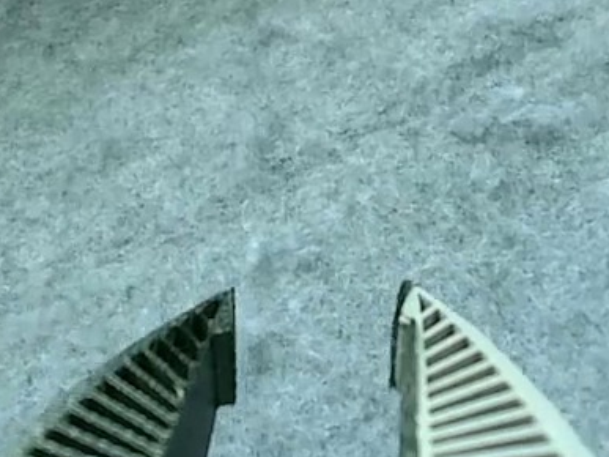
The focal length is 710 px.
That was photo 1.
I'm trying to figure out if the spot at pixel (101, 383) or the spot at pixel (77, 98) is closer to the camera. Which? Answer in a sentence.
The closer one is the spot at pixel (101, 383).

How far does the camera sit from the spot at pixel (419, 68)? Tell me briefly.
About 21.2cm from the camera.

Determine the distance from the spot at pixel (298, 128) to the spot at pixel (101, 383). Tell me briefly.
About 12.3cm apart.

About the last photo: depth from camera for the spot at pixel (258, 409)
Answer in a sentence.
The camera is 18.1cm from the spot at pixel (258, 409).

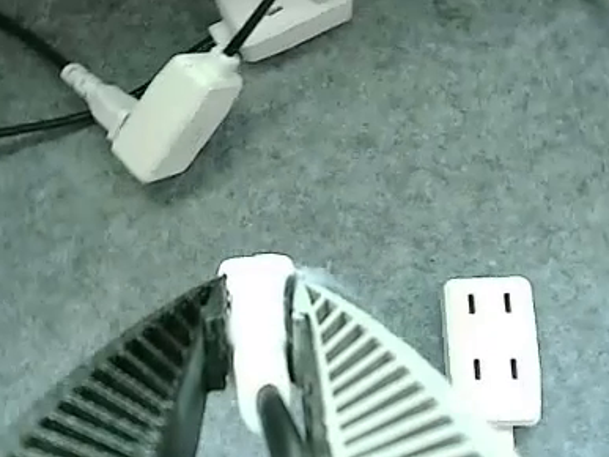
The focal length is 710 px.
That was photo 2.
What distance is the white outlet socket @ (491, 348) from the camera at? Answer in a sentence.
The depth is 24.3cm.

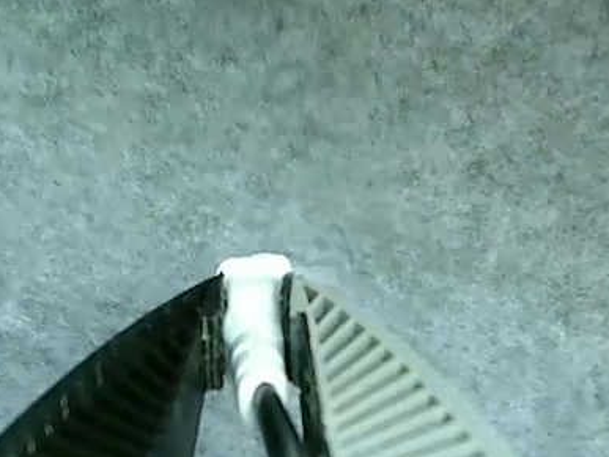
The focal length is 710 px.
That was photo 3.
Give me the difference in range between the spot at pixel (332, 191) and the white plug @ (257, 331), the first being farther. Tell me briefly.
5.8cm behind.

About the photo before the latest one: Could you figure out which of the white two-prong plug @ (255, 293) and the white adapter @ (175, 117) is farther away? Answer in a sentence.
It would be the white adapter.

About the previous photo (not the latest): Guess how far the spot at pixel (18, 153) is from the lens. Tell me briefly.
Depth: 28.6cm.

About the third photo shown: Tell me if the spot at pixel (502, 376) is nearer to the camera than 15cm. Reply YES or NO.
NO.

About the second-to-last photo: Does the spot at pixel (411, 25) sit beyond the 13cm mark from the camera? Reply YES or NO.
YES.

